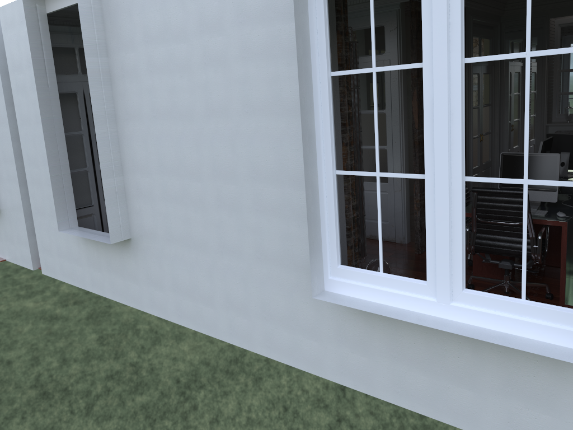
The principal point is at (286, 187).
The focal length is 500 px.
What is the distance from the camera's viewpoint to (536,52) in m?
2.07

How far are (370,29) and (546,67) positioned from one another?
2.97 metres

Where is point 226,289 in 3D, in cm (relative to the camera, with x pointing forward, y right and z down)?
(378, -46, 78)

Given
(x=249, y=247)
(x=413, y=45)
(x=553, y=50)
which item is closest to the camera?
(x=553, y=50)

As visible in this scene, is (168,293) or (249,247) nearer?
(249,247)

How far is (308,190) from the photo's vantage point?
2.80 m

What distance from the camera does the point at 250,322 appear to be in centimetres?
367

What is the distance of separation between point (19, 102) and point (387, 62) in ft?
13.5

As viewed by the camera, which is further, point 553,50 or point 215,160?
point 215,160

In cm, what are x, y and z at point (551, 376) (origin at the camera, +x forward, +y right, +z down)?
(237, 127, 90)

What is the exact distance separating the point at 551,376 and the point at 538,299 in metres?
2.07

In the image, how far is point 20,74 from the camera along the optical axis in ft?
17.3

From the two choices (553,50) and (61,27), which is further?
(61,27)

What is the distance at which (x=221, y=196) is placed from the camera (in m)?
3.62

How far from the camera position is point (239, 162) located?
3.44 metres

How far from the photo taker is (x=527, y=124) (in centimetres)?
214

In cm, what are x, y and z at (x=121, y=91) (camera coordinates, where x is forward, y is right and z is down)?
(418, -140, -81)

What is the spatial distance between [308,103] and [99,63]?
2271mm

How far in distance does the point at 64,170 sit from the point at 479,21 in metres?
5.45

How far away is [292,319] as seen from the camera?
3.39 metres

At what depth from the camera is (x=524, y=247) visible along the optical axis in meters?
2.25

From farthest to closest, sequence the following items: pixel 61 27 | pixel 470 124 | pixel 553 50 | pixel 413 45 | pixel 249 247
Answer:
pixel 470 124 > pixel 61 27 > pixel 413 45 > pixel 249 247 > pixel 553 50

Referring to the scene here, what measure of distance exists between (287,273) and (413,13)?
325 centimetres
